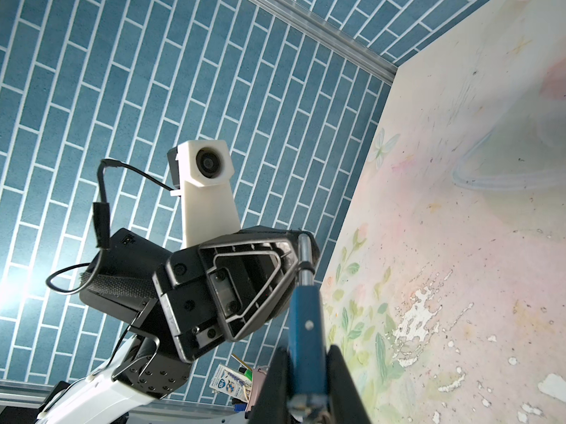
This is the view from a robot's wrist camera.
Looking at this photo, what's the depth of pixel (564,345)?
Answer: About 171 millimeters.
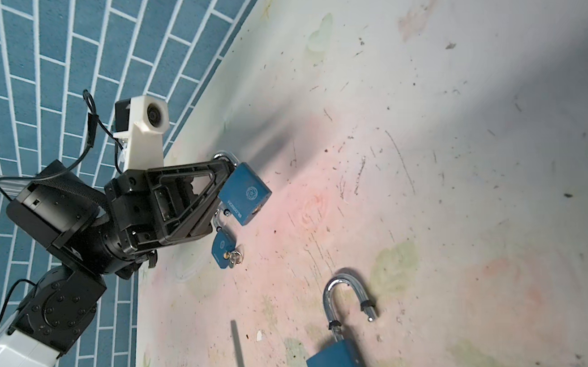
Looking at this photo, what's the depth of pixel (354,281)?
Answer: About 226 millimeters.
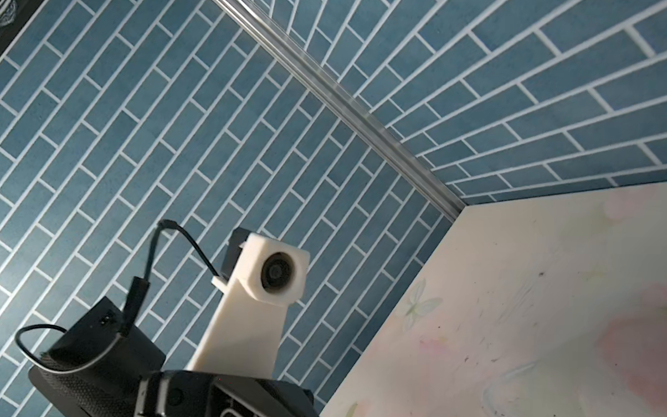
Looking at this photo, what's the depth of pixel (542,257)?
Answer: About 527 millimeters.
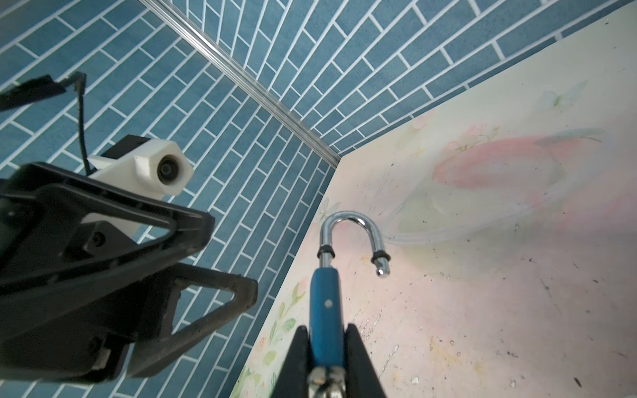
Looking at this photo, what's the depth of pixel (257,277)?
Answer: About 630 millimeters.
